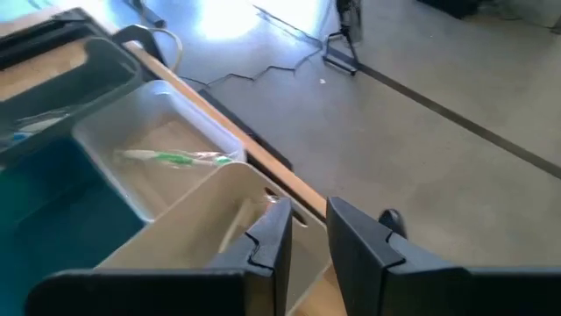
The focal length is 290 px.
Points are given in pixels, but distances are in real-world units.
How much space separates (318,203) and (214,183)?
122 mm

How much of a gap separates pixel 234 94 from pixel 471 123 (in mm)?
1376

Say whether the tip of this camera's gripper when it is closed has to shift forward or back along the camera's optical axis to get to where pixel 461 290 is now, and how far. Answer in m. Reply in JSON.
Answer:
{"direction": "back", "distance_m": 0.072}

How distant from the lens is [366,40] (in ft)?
6.71

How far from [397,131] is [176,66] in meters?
1.48

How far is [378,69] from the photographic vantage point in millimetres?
1847

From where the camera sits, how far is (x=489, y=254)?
114.6 cm

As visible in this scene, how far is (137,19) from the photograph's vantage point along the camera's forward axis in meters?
2.28

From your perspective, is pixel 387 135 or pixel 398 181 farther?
pixel 387 135

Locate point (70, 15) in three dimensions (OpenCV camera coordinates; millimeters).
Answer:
(-444, -292, 574)

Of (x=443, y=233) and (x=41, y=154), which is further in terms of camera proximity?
(x=443, y=233)

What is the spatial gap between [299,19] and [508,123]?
5.252ft

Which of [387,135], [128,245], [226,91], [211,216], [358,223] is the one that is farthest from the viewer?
[226,91]

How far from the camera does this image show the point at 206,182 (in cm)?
27.3

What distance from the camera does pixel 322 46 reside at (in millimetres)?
2013

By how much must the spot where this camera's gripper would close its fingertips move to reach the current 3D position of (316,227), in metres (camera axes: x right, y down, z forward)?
(0.016, 0.042, 0.135)

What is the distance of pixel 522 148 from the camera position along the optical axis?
145.5 centimetres

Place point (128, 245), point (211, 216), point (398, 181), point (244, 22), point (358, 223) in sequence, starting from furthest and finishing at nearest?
point (244, 22) → point (398, 181) → point (211, 216) → point (128, 245) → point (358, 223)

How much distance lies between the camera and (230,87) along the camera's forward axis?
5.843 feet

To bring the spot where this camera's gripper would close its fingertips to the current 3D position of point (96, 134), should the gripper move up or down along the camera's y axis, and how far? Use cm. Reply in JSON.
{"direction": "up", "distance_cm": 4.7}

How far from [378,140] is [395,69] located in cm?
63.0

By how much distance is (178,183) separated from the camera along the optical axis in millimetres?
356

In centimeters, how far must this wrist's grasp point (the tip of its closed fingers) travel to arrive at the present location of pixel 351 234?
3.3

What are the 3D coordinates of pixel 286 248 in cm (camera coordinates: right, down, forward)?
(0.0, 2.5, 7.6)

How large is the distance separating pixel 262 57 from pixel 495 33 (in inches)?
68.67

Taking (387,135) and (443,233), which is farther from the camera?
(387,135)

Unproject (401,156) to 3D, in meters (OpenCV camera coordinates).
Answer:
(0.590, -0.004, 1.439)
